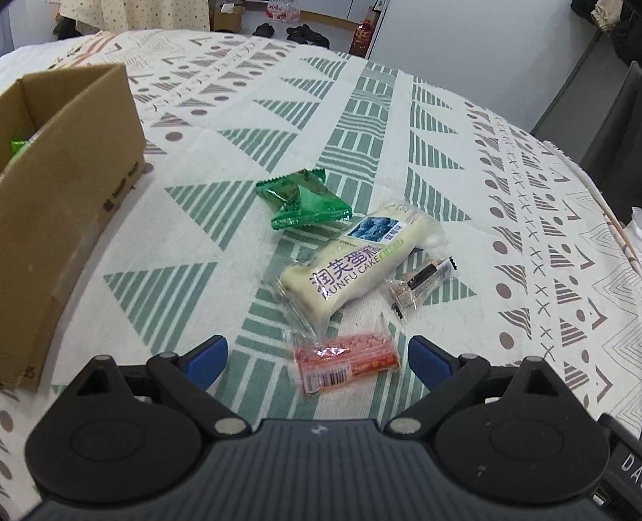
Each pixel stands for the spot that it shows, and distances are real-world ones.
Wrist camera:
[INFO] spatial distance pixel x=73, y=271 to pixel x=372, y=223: 20 centimetres.
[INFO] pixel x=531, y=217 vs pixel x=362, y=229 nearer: Pixel x=362, y=229.
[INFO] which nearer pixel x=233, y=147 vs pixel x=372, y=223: Pixel x=372, y=223.
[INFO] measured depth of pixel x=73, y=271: 14 centimetres.
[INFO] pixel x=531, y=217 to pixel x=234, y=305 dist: 33 centimetres.
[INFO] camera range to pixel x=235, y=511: 4 centimetres.
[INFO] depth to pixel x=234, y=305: 17 centimetres.
